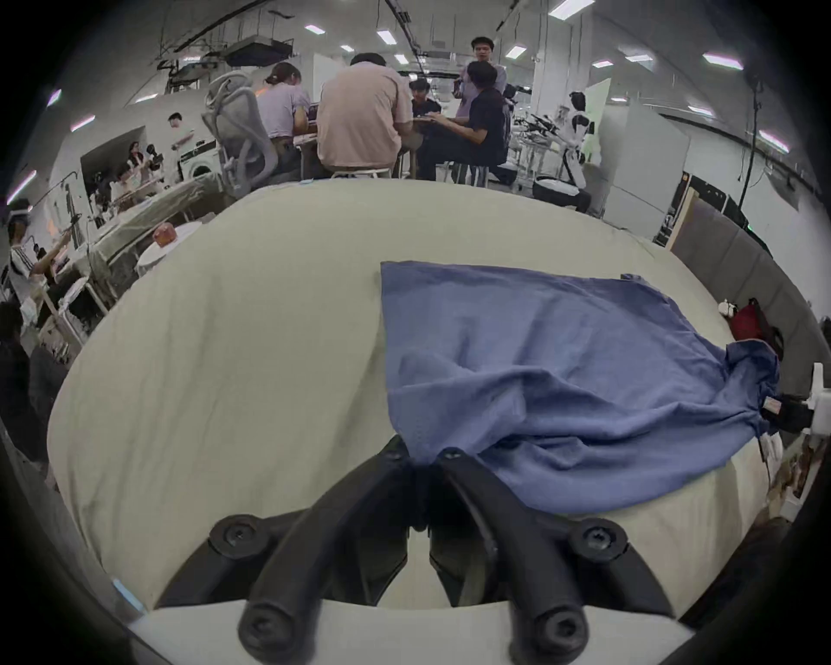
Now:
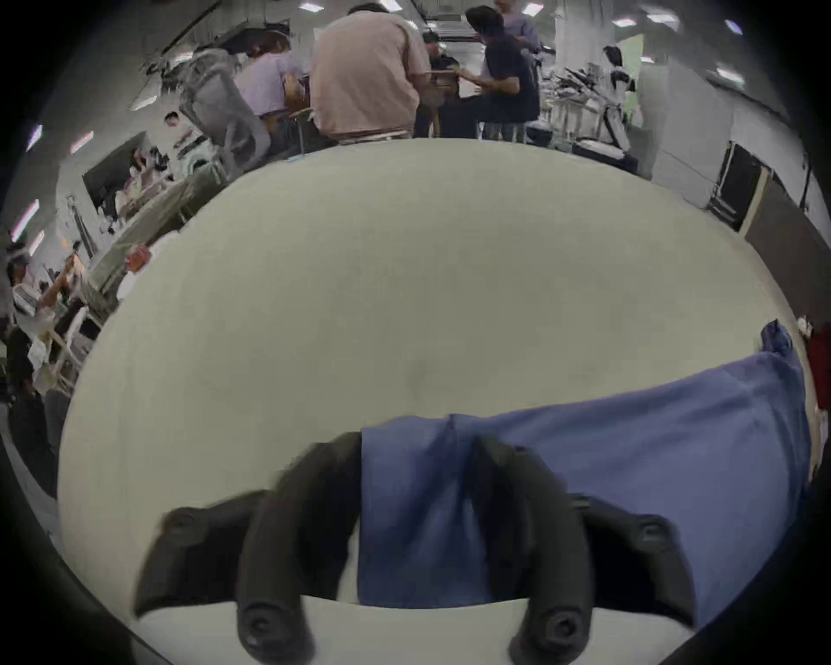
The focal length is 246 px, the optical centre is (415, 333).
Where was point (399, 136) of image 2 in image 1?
[383, 173]
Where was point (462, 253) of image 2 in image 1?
[420, 238]
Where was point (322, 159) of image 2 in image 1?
[334, 186]
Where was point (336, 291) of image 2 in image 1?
[367, 246]
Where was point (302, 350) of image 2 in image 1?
[356, 261]
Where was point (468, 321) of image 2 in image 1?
[420, 256]
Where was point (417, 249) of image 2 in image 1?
[401, 235]
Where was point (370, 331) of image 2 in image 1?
[384, 256]
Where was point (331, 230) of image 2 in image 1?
[358, 226]
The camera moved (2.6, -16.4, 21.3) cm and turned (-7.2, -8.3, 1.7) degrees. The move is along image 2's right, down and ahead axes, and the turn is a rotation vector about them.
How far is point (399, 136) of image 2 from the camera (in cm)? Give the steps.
Match in image 1: (383, 173)
Lens distortion: too large to triangulate
Estimated depth ≈ 82.1 cm
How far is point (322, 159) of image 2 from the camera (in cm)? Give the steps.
Match in image 1: (334, 186)
Lens distortion: too large to triangulate
Estimated depth ≈ 42.9 cm
